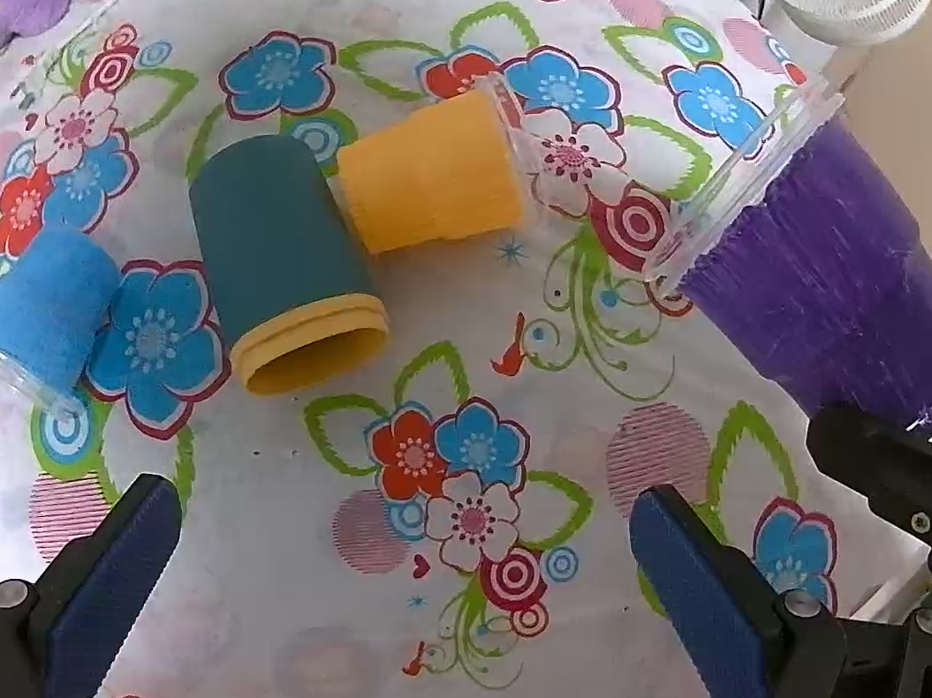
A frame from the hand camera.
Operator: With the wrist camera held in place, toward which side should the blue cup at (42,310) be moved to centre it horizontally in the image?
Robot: right
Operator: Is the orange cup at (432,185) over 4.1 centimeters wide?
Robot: yes
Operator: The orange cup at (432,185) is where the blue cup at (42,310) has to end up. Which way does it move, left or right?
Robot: right
